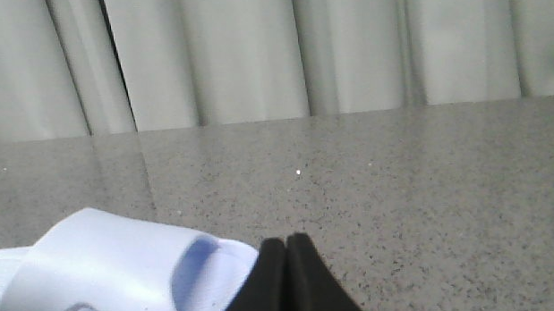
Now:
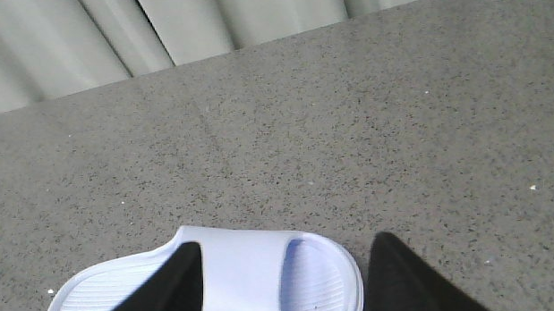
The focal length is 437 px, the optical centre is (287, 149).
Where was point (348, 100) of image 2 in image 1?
[296, 164]
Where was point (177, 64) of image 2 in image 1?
[140, 130]
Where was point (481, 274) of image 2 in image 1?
[401, 297]
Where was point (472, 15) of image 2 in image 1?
[418, 122]
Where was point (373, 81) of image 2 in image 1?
[323, 154]
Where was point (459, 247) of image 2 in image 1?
[381, 274]
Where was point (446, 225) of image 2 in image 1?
[371, 257]
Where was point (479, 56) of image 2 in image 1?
[421, 146]
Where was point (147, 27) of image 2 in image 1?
[121, 88]
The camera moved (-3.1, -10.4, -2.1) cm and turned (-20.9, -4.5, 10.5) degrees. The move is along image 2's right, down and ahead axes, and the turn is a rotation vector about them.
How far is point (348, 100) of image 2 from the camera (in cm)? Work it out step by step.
Same point in image 1: (296, 164)
Lens distortion: small
With the camera's turn undone = (296, 164) rotated by (20.9, 4.5, -10.5) degrees = (320, -6)
Disparity in y = -6 - 100 = -106 px
Pixels from centre = -6 - 149 = -155 px
Depth = (focal length × move down - pixels from centre × move ahead) / disparity = (437 × (-10.4) - (-155) × (-2.1)) / (-106) = (-4544.8 - 325.5) / (-106) = -4870.3 / (-106) = 45.9 cm
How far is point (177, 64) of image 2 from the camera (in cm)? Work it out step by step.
Same point in image 1: (140, 130)
Lens distortion: small
With the camera's turn undone = (140, 130) rotated by (20.9, 4.5, -10.5) degrees = (152, -10)
Disparity in y = -10 - 64 = -74 px
Pixels from centre = -10 - 149 = -159 px
Depth = (focal length × move down - pixels from centre × move ahead) / disparity = (437 × (-10.4) - (-159) × (-2.1)) / (-74) = (-4544.8 - 333.9) / (-74) = -4878.7 / (-74) = 65.9 cm
